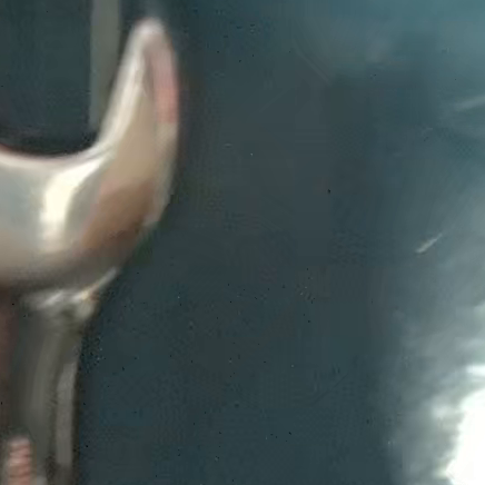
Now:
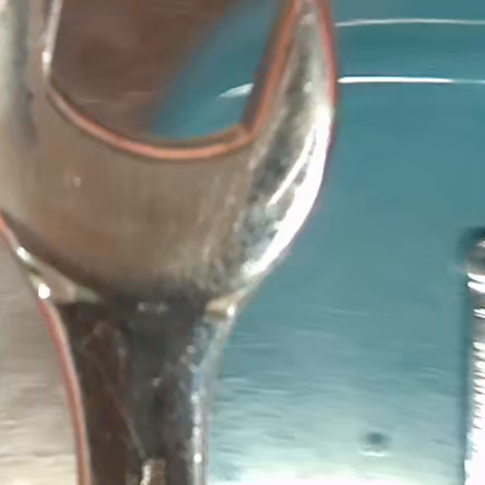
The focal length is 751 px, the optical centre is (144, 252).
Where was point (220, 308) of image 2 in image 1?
moved
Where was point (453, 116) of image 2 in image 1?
out of view
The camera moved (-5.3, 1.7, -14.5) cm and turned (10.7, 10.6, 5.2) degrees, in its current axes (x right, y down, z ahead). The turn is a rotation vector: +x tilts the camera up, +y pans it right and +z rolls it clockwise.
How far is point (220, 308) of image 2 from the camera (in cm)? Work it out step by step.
Same point in image 1: it moved, so can't triangulate
Depth ≈ 7.7 cm
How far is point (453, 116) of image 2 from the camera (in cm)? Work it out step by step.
Same point in image 1: out of view, so can't triangulate
Depth ≈ 22.4 cm
